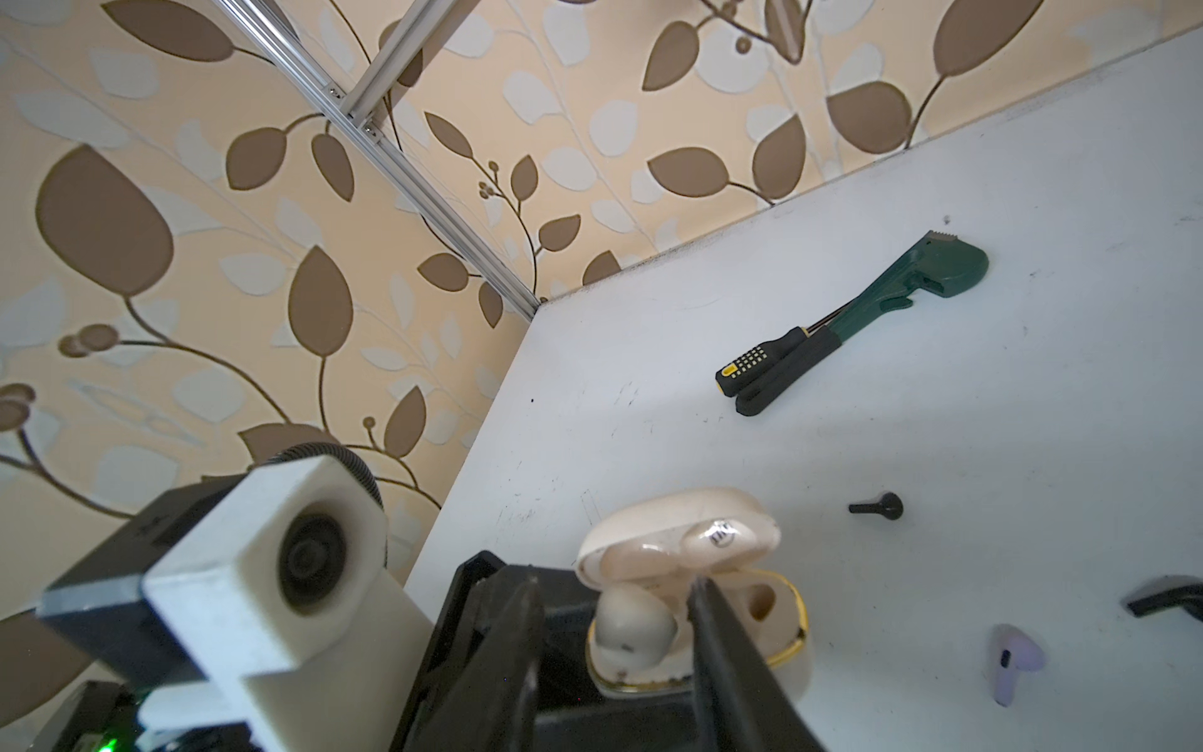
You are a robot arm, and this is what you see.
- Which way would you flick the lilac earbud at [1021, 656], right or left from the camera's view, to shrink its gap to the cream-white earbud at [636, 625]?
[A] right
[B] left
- [B]
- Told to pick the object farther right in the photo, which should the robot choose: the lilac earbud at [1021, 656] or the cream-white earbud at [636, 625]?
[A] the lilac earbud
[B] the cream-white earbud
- [A]
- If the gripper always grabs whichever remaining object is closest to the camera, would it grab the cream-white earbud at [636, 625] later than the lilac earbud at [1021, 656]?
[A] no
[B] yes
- [A]
